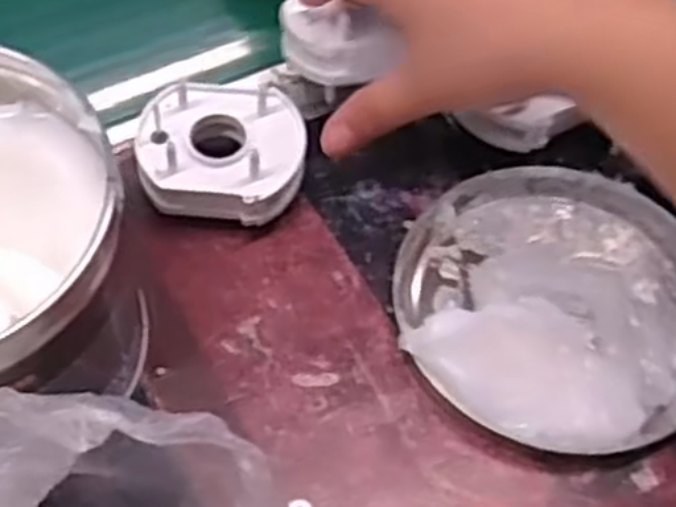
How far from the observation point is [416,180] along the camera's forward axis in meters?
0.43

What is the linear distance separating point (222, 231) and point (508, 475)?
157mm

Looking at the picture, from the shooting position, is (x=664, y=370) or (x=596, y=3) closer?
(x=596, y=3)

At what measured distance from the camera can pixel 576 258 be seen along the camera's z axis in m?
0.42

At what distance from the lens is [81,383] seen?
1.092 feet

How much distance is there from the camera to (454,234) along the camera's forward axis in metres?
0.42

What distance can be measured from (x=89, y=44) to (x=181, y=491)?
60.1 centimetres

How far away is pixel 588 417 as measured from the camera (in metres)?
0.36

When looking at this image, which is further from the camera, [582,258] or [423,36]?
[582,258]

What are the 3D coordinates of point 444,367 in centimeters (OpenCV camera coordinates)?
(3.9, 4.4, 36.4)

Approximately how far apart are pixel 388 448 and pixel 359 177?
129 mm

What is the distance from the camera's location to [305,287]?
39.7 cm

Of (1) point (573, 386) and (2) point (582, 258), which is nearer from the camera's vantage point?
(1) point (573, 386)

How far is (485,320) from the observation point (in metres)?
0.36

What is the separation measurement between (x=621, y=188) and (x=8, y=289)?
0.857 feet

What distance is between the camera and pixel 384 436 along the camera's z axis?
36.5 centimetres

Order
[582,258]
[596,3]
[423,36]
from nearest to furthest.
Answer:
[596,3] < [423,36] < [582,258]

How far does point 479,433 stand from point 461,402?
16 mm

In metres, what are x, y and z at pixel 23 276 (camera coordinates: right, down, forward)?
(-0.113, 0.008, 0.329)

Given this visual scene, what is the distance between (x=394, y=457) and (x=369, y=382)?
0.106ft

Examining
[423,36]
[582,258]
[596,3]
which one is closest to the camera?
[596,3]

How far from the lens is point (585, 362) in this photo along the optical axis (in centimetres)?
37.4

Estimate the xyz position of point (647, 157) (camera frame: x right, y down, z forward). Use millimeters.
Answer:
(104, -31, 340)
